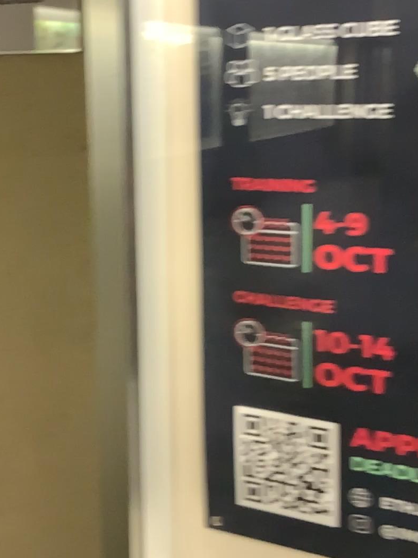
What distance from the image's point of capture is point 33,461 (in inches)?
55.1

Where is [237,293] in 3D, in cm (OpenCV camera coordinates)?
(4, 2, 114)

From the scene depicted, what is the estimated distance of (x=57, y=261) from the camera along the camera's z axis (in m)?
1.29

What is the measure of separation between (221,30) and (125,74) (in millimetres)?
147

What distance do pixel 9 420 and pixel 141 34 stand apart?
693 millimetres

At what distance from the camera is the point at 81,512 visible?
1.38 m

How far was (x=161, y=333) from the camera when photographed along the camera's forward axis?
1.20 metres

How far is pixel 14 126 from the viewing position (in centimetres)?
128

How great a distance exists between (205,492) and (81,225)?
410mm

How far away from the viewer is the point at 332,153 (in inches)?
41.1

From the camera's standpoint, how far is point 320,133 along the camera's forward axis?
3.42ft

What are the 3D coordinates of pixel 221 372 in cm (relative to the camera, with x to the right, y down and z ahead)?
(2, 13, 117)

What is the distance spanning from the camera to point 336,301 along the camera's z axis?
1.08 metres

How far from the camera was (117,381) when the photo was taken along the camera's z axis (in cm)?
111

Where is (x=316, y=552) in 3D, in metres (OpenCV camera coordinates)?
(0.14, 0.36, 1.17)
